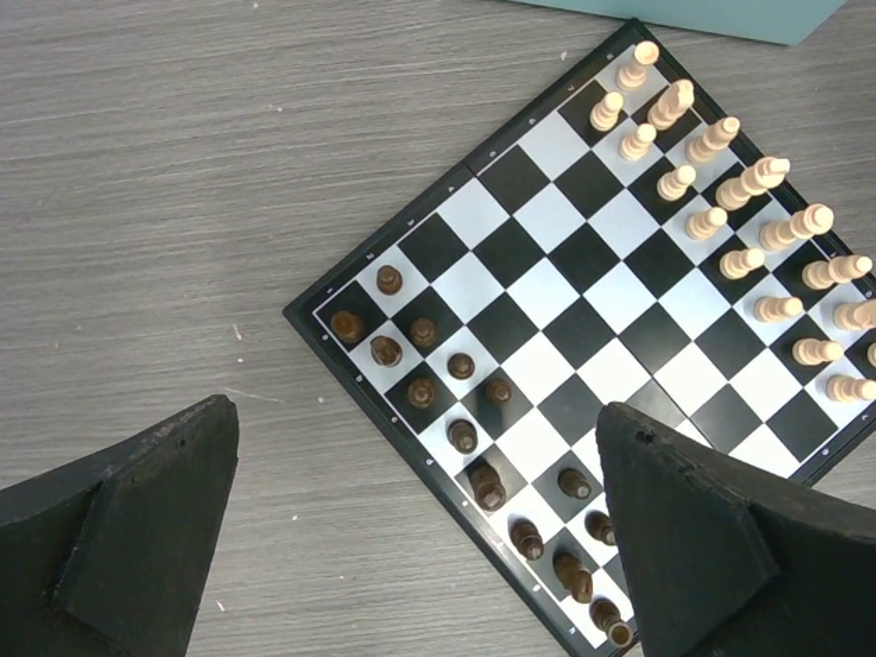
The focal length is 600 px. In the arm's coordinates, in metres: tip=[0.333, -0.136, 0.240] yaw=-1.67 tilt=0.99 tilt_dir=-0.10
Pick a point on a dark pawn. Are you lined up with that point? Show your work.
Dark pawn: pixel (526, 536)
Spot straight below the gripper: (419, 411)
Error right in the image: about 0.060 m
Error up in the image: about -0.069 m
Image right, in the arm's axes = (cos(yaw), sin(yaw)) = (cos(-1.67), sin(-1.67)) = (-0.099, -0.995)
Image up, in the arm's axes = (-sin(yaw), cos(yaw)) = (0.995, -0.099)
Move = error right * image right + error up * image up = 0.060 * (-0.099, -0.995) + (-0.069) * (0.995, -0.099) = (-0.075, -0.053) m
Target = tip + move = (0.333, -0.136) + (-0.075, -0.053) = (0.258, -0.189) m
Distance to move = sqrt((-0.075)^2 + (-0.053)^2) = 0.092 m
Lined up (within 0.02 m)? 0.092 >= 0.02, so no
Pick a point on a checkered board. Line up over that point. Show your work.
Checkered board: pixel (567, 286)
Spot straight below the gripper: (419, 411)
Error right in the image: about 0.086 m
Error up in the image: about 0.074 m
Image right, in the arm's axes = (cos(yaw), sin(yaw)) = (cos(-1.67), sin(-1.67)) = (-0.099, -0.995)
Image up, in the arm's axes = (-sin(yaw), cos(yaw)) = (0.995, -0.099)
Move = error right * image right + error up * image up = 0.086 * (-0.099, -0.995) + 0.074 * (0.995, -0.099) = (0.065, -0.093) m
Target = tip + move = (0.333, -0.136) + (0.065, -0.093) = (0.398, -0.229) m
Distance to move = sqrt(0.065^2 + (-0.093)^2) = 0.113 m
Lined up already (within 0.02 m)? 0.113 >= 0.02, so no
